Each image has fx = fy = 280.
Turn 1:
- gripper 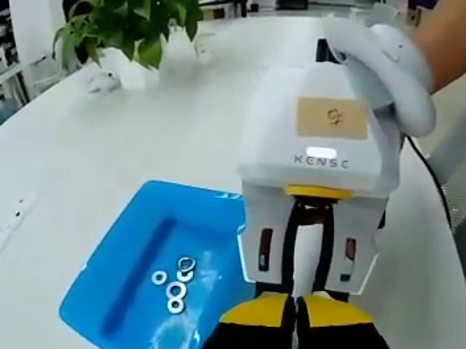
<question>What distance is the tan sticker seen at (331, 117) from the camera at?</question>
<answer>About 92 mm</answer>
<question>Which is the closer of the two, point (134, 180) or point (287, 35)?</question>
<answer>Point (134, 180)</answer>
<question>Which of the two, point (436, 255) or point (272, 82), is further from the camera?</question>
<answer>Point (436, 255)</answer>
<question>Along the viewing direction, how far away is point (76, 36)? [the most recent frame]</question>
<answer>About 494 mm</answer>
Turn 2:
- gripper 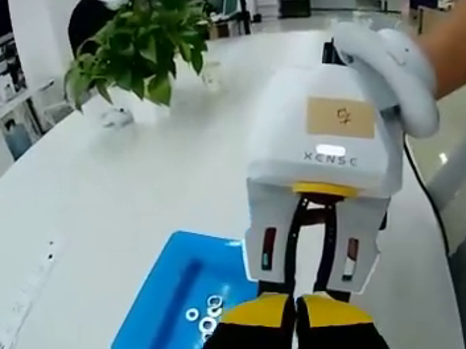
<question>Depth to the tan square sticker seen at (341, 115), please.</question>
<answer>About 94 mm</answer>
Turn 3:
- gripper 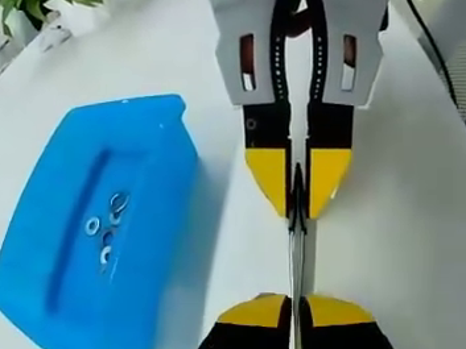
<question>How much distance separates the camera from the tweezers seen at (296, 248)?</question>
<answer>About 151 mm</answer>
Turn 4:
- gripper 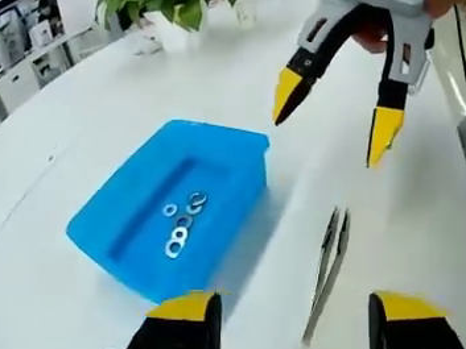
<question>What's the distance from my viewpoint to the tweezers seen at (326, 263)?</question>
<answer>About 199 mm</answer>
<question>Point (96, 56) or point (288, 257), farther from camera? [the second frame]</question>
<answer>Point (96, 56)</answer>
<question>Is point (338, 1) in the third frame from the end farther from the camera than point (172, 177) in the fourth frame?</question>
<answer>Yes</answer>
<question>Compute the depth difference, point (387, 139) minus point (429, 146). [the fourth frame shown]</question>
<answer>About -82 mm</answer>
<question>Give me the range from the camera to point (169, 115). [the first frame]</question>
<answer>About 518 mm</answer>
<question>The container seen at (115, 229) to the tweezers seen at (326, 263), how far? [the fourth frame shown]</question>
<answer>About 195 mm</answer>
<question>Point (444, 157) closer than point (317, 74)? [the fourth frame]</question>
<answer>No</answer>
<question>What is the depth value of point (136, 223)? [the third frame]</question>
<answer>About 139 mm</answer>
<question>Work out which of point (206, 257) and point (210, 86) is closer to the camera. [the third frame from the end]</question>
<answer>Point (206, 257)</answer>
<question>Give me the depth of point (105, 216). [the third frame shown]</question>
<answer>About 197 mm</answer>
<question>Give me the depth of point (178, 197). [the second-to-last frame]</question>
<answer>About 180 mm</answer>
